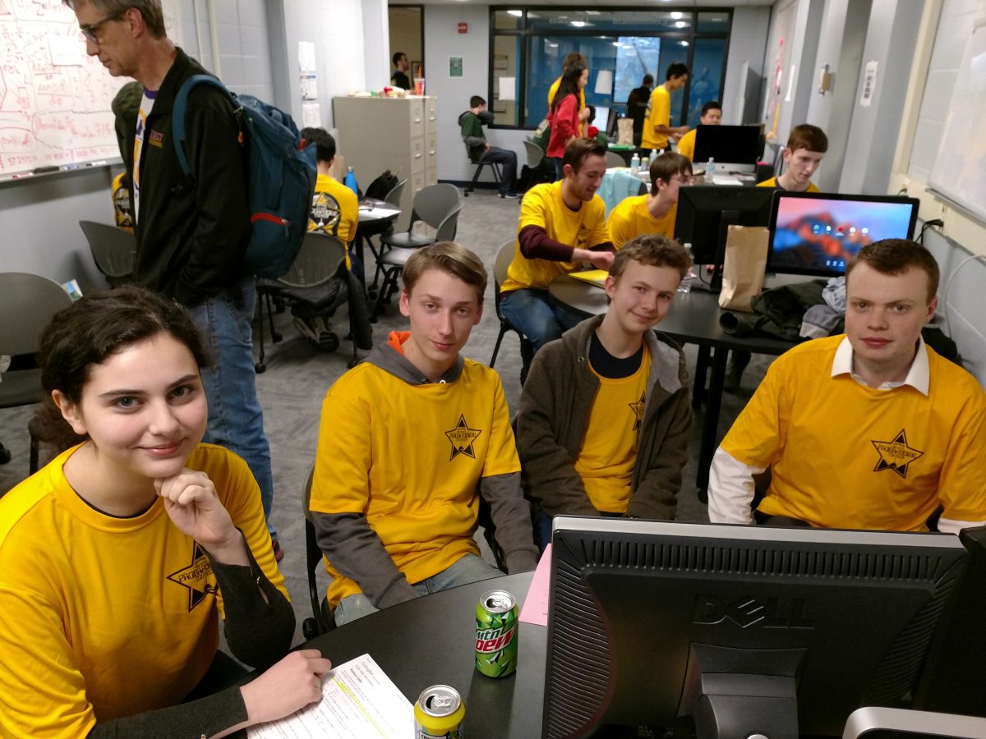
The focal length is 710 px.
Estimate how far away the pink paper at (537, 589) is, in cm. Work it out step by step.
Endpoints: (548, 543), (539, 626)
Real span ≈ 13.7 cm
Span in the image = √((548 - 539)² + (626 - 543)²) = 83 px
Depth = focal length · real span / span in the image = 710 · 13.7 / 83 = 117.2 cm
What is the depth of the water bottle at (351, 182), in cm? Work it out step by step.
Endpoints: (349, 168), (360, 196)
Real span ≈ 22.3 cm
Span in the image = √((360 - 349)² + (196 - 168)²) = 30 px
Depth = focal length · real span / span in the image = 710 · 22.3 / 30 = 527.8 cm
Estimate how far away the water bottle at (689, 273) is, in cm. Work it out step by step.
Endpoints: (690, 243), (684, 292)
Real span ≈ 20.7 cm
Span in the image = √((690 - 684)² + (292 - 243)²) = 49 px
Depth = focal length · real span / span in the image = 710 · 20.7 / 49 = 299.9 cm
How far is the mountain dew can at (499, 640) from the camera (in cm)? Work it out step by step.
Endpoints: (497, 590), (496, 679)
Real span ≈ 12.3 cm
Span in the image = √((497 - 496)² + (679 - 590)²) = 89 px
Depth = focal length · real span / span in the image = 710 · 12.3 / 89 = 98.1 cm
